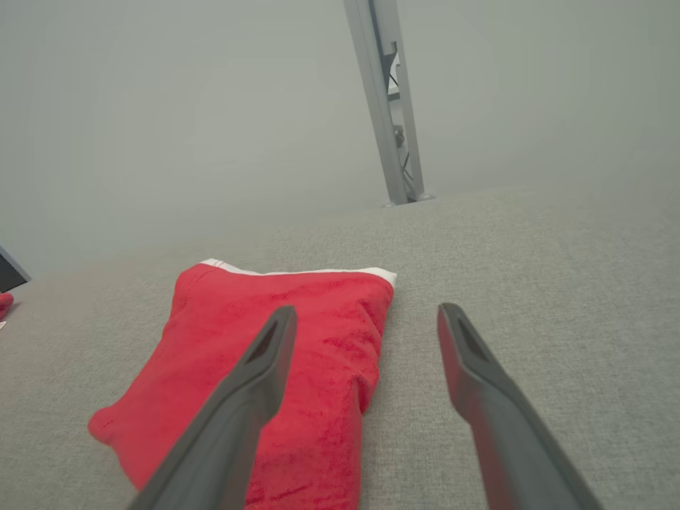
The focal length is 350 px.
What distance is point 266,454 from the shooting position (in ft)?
0.45

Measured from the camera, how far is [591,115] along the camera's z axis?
1.835 ft

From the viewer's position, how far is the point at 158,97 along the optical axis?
652 mm

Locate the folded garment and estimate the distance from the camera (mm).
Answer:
[306, 367], 165 mm

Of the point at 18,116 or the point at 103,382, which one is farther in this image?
the point at 18,116

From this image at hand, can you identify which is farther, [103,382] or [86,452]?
[103,382]

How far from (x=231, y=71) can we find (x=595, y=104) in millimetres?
598

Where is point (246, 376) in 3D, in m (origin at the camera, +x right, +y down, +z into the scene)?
(-0.021, 0.028, 0.079)

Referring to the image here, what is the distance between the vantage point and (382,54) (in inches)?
22.84

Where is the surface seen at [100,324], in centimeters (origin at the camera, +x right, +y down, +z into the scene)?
(-22.8, 6.7, 34.1)

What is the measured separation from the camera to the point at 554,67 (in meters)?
0.54

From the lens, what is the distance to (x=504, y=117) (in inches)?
23.23

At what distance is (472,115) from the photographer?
59.9cm

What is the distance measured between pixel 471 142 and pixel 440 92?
0.10m

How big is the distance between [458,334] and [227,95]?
661 mm

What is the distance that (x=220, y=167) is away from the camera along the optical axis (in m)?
0.71

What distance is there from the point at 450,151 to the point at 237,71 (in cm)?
38.8

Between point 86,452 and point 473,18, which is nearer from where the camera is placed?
point 86,452
